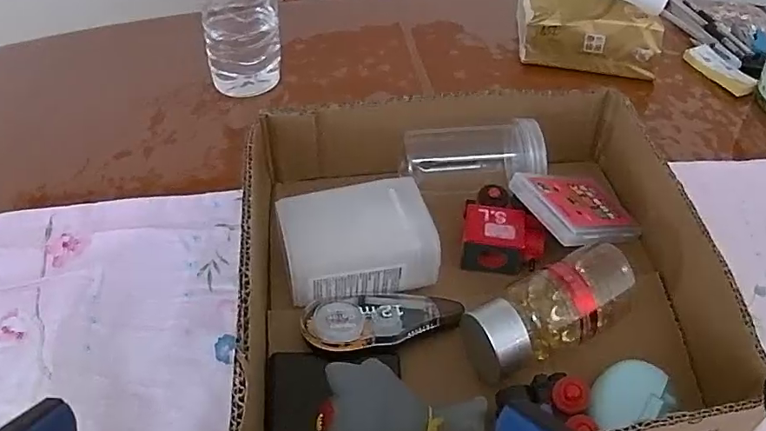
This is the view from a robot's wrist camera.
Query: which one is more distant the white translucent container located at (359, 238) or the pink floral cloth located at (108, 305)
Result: The pink floral cloth.
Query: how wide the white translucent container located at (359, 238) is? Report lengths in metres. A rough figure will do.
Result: 0.08 m.
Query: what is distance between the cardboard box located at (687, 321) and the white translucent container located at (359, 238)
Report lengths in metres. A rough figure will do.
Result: 0.20 m.
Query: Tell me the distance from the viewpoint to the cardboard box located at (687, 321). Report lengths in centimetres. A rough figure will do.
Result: 32 cm.
